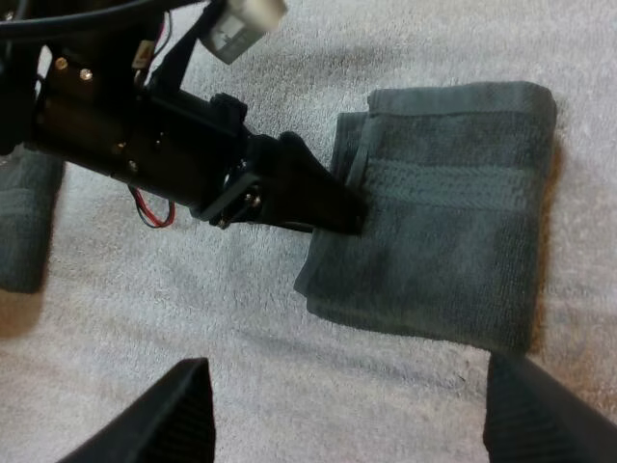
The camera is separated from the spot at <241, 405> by 16 in.
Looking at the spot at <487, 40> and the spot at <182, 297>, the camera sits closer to the spot at <487, 40>.
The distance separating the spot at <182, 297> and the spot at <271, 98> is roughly 7 in.
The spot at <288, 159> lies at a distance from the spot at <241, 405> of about 8 in.
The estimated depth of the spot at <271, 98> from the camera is 18 in.
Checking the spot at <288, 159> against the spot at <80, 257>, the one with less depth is the spot at <288, 159>.
